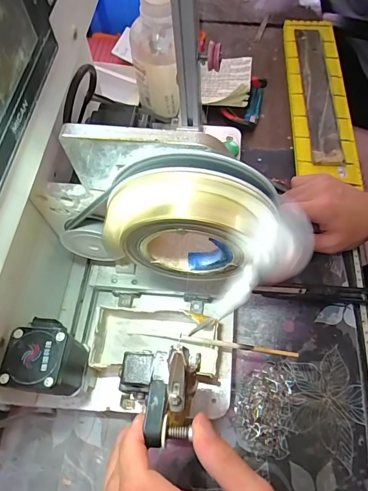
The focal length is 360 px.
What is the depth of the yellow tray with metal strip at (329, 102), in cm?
51.6
